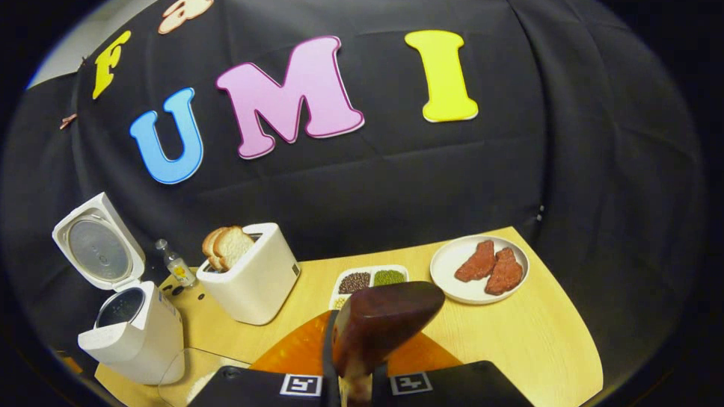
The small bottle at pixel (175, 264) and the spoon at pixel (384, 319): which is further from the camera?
The small bottle is deeper.
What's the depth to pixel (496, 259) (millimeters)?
Pixel (496, 259) sits about 407 mm away.
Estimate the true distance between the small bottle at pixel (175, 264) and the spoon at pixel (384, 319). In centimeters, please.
75.3 cm
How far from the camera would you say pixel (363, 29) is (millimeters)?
Approximately 469 mm.
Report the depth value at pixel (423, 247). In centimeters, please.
About 54.4 cm.
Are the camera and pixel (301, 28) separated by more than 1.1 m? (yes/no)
No
